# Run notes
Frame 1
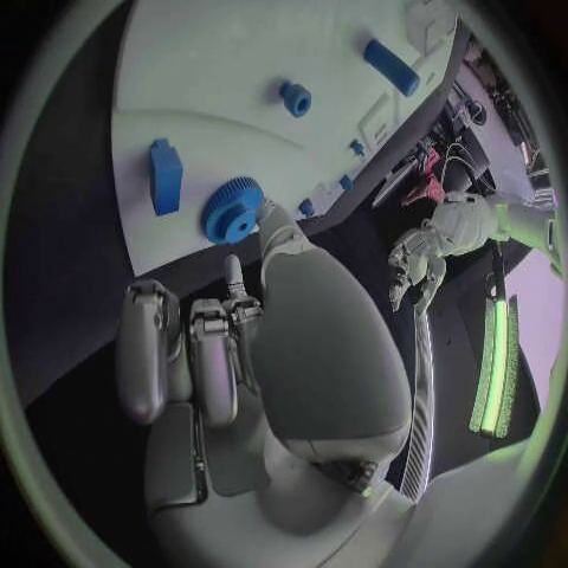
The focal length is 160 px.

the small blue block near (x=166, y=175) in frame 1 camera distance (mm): 50
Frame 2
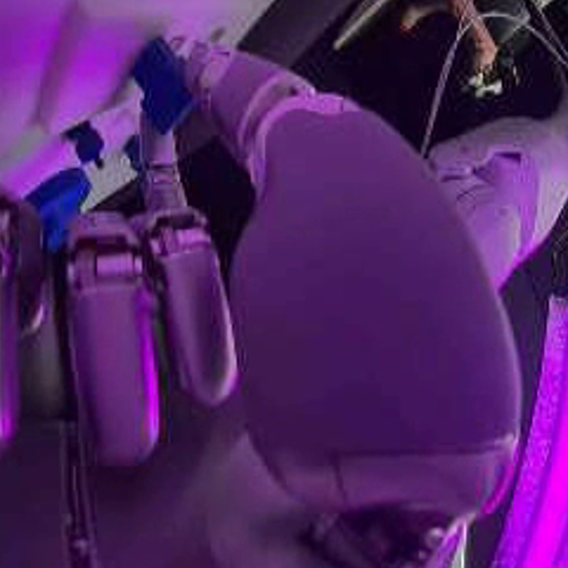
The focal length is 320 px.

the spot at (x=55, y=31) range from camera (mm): 63
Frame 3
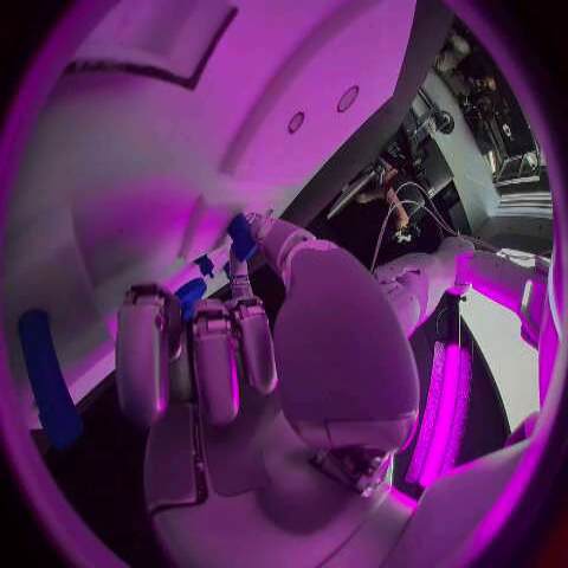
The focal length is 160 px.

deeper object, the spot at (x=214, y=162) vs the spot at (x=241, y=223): spot at (x=241, y=223)
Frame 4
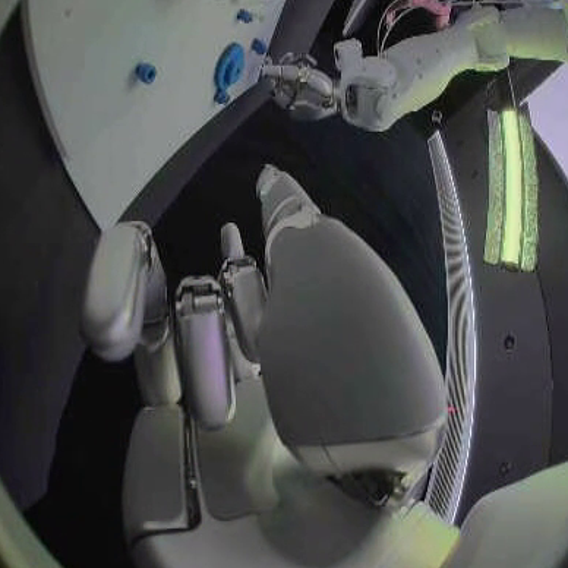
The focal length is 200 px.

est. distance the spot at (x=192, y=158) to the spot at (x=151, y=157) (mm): 135
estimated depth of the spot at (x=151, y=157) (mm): 193
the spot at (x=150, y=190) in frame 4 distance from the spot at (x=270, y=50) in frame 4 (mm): 331
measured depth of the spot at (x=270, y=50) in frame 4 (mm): 293
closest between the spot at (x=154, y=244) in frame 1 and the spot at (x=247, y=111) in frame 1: spot at (x=247, y=111) in frame 1
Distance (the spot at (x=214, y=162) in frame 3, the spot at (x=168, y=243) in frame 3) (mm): 53
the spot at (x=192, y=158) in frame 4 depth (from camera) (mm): 314
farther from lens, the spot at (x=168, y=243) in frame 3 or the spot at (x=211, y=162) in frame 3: spot at (x=168, y=243) in frame 3
